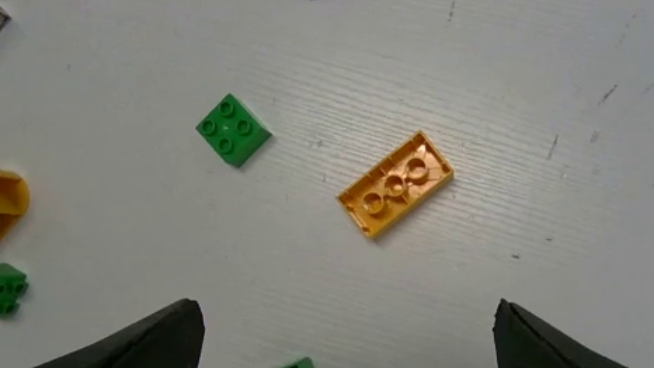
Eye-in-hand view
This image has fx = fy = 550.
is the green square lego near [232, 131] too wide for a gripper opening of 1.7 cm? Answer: Yes.
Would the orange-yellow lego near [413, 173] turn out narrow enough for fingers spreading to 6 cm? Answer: Yes.
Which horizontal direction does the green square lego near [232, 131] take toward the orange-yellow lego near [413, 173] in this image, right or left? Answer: Right.
